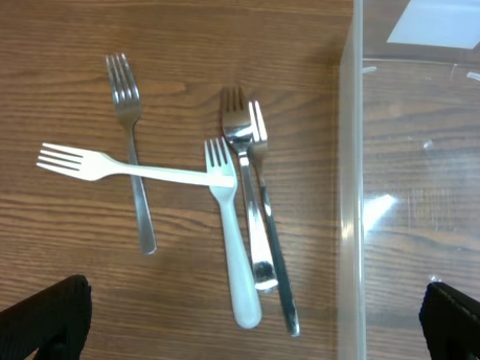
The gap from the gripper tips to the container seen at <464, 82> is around 33 cm.
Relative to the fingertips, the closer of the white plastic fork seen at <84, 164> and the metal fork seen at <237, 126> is the metal fork.
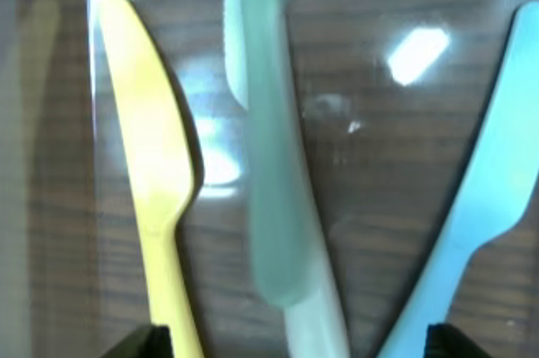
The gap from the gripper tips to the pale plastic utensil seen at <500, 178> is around 11 cm.
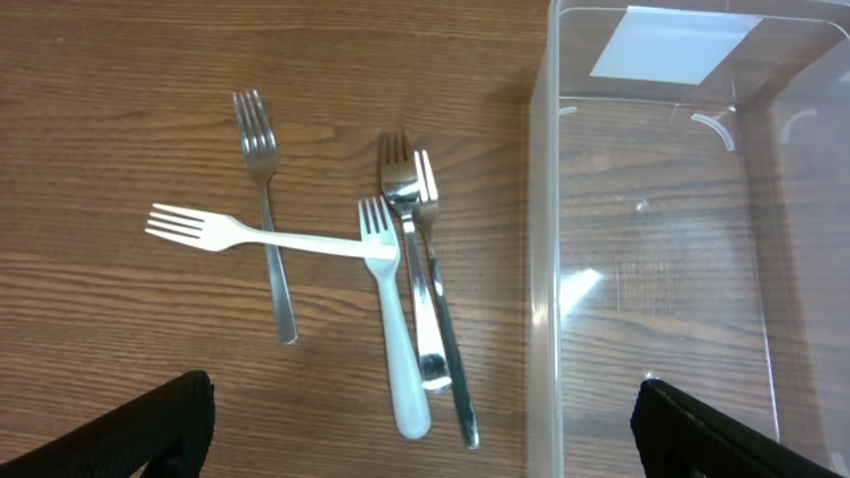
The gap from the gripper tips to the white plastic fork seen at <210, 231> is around 26 cm.
